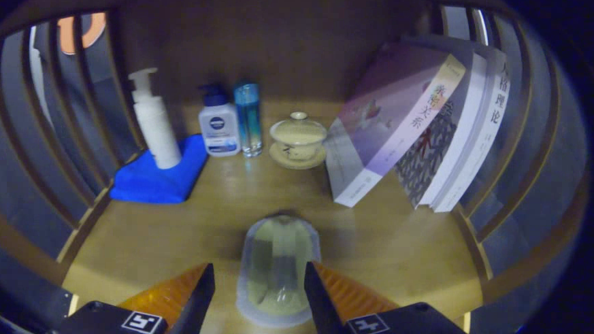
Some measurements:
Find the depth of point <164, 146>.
280 millimeters
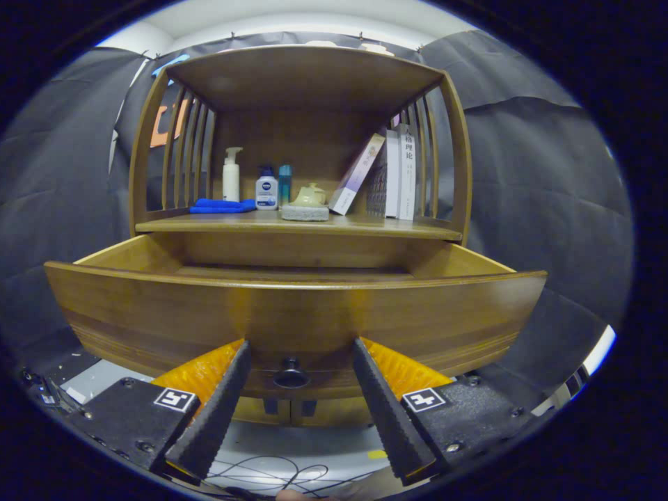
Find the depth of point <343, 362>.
147 millimeters
